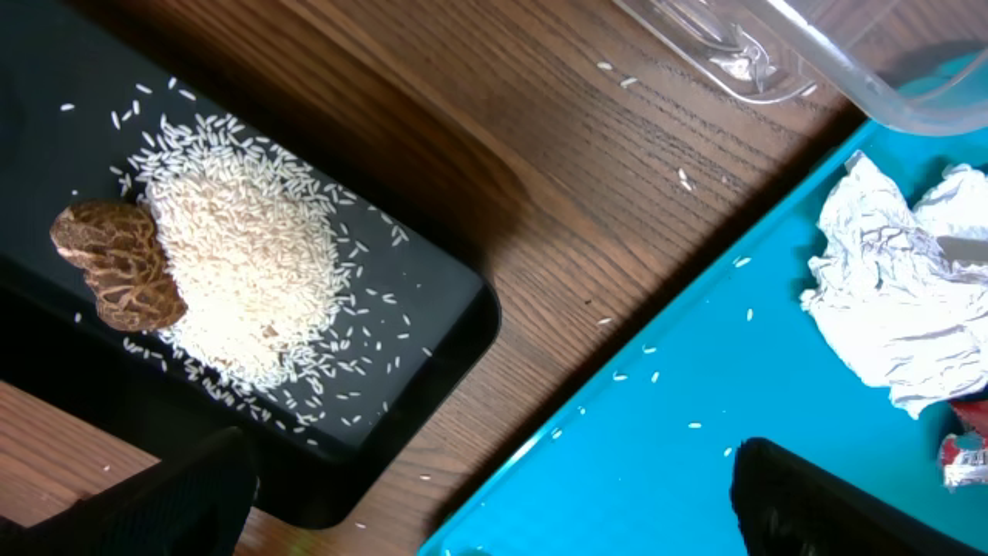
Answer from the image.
Up/down to aim the fingers at the teal tray @ (x=612, y=485) (camera frame)	Down
the black tray @ (x=67, y=64) up/down from approach axis (gripper frame)	Up 61 mm
L/R of the black tray @ (x=67, y=64) w.r.t. gripper	Left
axial distance tip to the teal tray @ (x=612, y=485)	139 mm
L/R of the teal tray @ (x=612, y=485) w.r.t. gripper	Right
